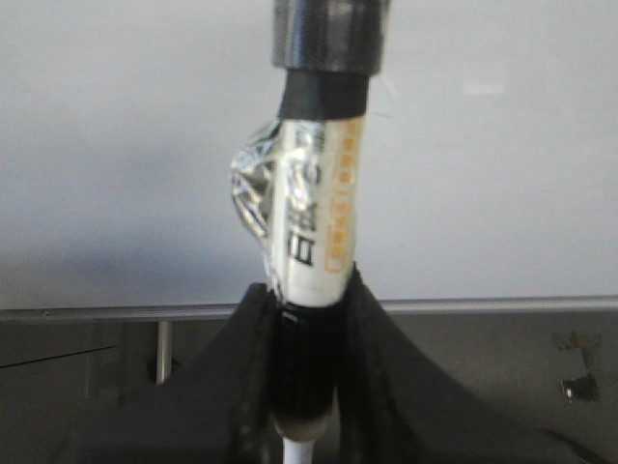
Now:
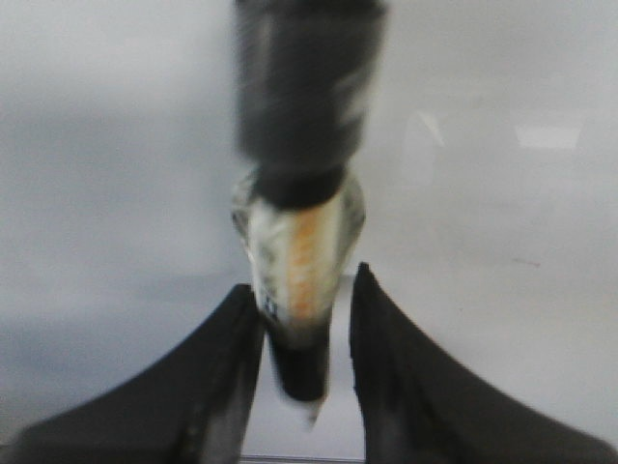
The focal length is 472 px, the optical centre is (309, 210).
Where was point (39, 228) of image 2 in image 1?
[80, 113]
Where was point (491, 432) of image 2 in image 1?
on the gripper
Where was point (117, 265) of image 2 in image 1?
[128, 138]
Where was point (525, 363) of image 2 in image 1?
[396, 199]
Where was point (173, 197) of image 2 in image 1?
[161, 85]
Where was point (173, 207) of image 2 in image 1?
[161, 92]
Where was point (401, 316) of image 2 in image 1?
on the gripper
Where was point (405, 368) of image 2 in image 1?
on the gripper
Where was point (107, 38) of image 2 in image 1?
out of view
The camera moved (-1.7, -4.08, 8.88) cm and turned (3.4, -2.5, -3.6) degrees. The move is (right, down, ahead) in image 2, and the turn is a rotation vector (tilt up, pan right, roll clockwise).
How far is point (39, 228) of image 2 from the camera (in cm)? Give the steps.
In image 1: (80, 113)
Lens distortion: small
Without the rotation = (80, 113) rotated by (-3.4, 2.5, 3.6) degrees = (113, 130)
Shift in y = 130 − 228 = -98 px
Pixels from centre = 130 − 210 = -80 px
Depth = (focal length × move down − pixels from centre × move ahead) / shift = (472 × (-4.08) − (-80) × 8.88) / (-98) = (-1925.76 − (-710.4)) / (-98) = -1215.36 / (-98) = 12.4 cm
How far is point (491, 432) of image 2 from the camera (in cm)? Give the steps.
In image 1: it moves with the camera, so can't triangulate
Depth ≈ 6.1 cm
